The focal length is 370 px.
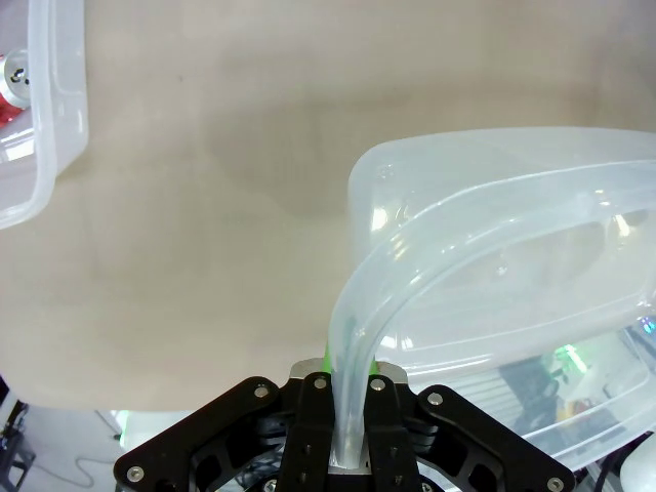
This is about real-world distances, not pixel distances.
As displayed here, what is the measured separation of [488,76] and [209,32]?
0.223 m

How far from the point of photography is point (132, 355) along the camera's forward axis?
336 mm

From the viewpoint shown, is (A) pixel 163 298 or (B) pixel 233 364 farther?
(B) pixel 233 364

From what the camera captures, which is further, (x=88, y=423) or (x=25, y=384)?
(x=88, y=423)

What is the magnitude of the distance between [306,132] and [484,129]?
15.0 cm

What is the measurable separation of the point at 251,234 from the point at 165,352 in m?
0.157

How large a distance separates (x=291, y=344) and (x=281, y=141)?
194 millimetres

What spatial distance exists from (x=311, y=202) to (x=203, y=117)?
4.24 inches

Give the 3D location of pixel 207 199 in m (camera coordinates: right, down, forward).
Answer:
(-0.095, -0.041, 0.281)

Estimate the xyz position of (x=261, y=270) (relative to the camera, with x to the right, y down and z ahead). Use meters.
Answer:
(-0.057, 0.016, 0.315)

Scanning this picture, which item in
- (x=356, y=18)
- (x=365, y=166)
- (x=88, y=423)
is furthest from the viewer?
(x=88, y=423)

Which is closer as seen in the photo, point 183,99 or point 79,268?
point 183,99

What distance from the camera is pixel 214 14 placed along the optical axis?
22.0 centimetres

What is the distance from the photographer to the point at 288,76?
249mm

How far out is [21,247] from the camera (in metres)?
0.267

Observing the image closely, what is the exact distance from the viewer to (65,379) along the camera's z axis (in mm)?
339

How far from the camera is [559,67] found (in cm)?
26.8

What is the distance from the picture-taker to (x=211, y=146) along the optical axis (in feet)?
0.865

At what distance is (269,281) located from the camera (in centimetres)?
32.2

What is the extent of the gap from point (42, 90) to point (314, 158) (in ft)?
0.649

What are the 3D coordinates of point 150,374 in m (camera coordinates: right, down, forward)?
(-0.189, 0.131, 0.349)

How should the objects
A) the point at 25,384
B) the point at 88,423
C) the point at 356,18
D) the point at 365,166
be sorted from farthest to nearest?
the point at 88,423 > the point at 25,384 > the point at 365,166 > the point at 356,18

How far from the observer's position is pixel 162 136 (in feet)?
0.832
